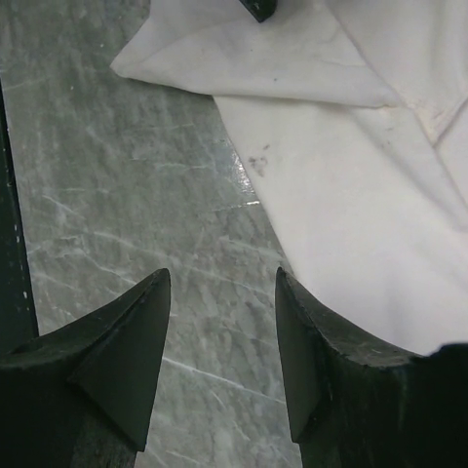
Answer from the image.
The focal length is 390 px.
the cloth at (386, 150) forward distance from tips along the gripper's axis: 10.7 centimeters
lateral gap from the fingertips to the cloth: Right 9.7 centimeters
